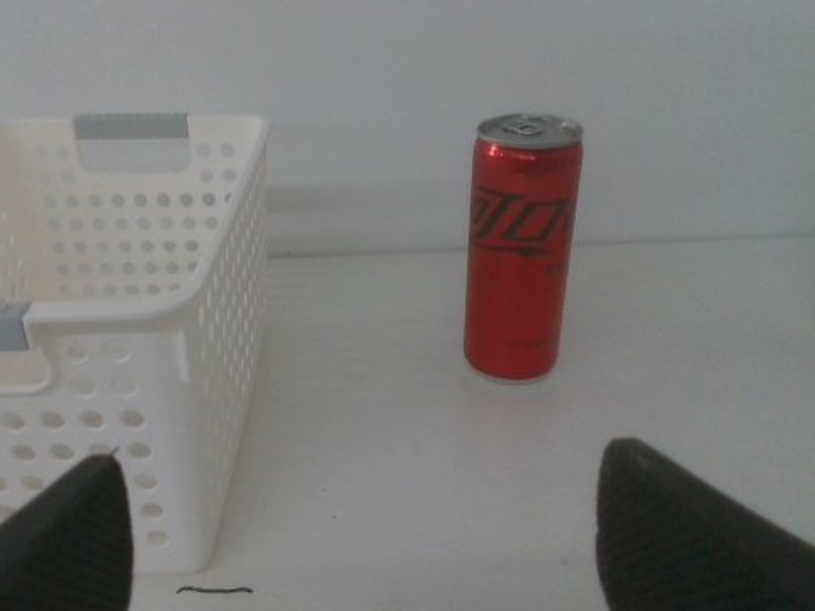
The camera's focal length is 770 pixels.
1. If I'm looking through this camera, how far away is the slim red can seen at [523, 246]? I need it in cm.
~40.8 cm.
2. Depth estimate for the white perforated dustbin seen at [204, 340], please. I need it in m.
~0.308 m.
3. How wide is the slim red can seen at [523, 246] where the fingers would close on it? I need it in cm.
~5.4 cm.
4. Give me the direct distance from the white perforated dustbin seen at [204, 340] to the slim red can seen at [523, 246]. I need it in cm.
~18.7 cm.
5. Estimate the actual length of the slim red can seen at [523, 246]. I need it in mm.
~153 mm.
